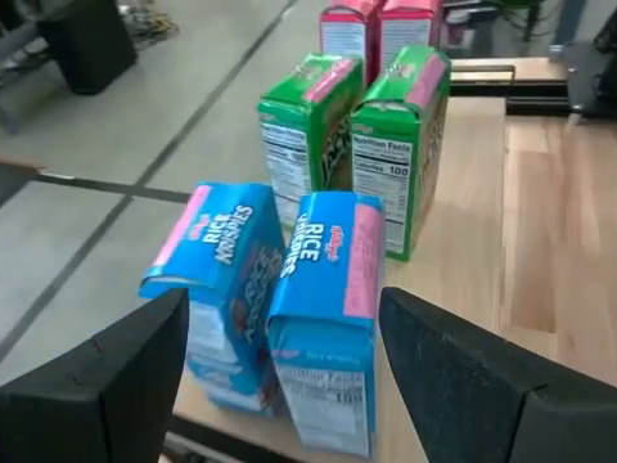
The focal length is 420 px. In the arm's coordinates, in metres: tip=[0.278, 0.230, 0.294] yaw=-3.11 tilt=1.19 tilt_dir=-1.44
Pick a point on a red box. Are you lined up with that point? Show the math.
Red box: pixel (350, 34)
Going straight down, the gripper lands: below the image
Error right in the image ≈ 0.064 m
Error up in the image ≈ 0.291 m
Image right, in the arm's axes = (cos(yaw), sin(yaw)) = (cos(-3.11), sin(-3.11)) = (-1.000, -0.032)
Image up, in the arm's axes = (-sin(yaw), cos(yaw)) = (0.032, -1.000)
Move = error right × image right + error up × image up = 0.064 × (-1.000, -0.032) + 0.291 × (0.032, -1.000) = (-0.055, -0.293) m
Goal = tip + move = (0.278, 0.230) + (-0.055, -0.293) = (0.223, -0.063) m
Length of the move = √((-0.055)² + (-0.293)²) = 0.298 m
Lined up (within 0.02 m)? 0.298 ≥ 0.02, so no
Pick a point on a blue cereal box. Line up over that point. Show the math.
Blue cereal box: pixel (219, 259)
Going straight down, the gripper lands: below the image
Error right in the image ≈ -0.031 m
Error up in the image ≈ 0.051 m
Image right, in the arm's axes = (cos(yaw), sin(yaw)) = (cos(-3.11), sin(-3.11)) = (-1.000, -0.032)
Image up, in the arm's axes = (-sin(yaw), cos(yaw)) = (0.032, -1.000)
Move = error right × image right + error up × image up = -0.031 × (-1.000, -0.032) + 0.051 × (0.032, -1.000) = (0.033, -0.050) m
Goal = tip + move = (0.278, 0.230) + (0.033, -0.050) = (0.311, 0.180) m
Length of the move = √(0.033² + (-0.050)²) = 0.060 m
Lined up already (within 0.02 m)? 0.060 ≥ 0.02, so no
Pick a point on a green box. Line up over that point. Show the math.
Green box: pixel (305, 108)
Going straight down, the gripper lands: below the image
Error right in the image ≈ 0.015 m
Error up in the image ≈ 0.171 m
Image right, in the arm's axes = (cos(yaw), sin(yaw)) = (cos(-3.11), sin(-3.11)) = (-1.000, -0.032)
Image up, in the arm's axes = (-sin(yaw), cos(yaw)) = (0.032, -1.000)
Move = error right × image right + error up × image up = 0.015 × (-1.000, -0.032) + 0.171 × (0.032, -1.000) = (-0.010, -0.171) m
Goal = tip + move = (0.278, 0.230) + (-0.010, -0.171) = (0.268, 0.059) m
Length of the move = √((-0.010)² + (-0.171)²) = 0.171 m
Lined up already (within 0.02 m)? 0.171 ≥ 0.02, so no
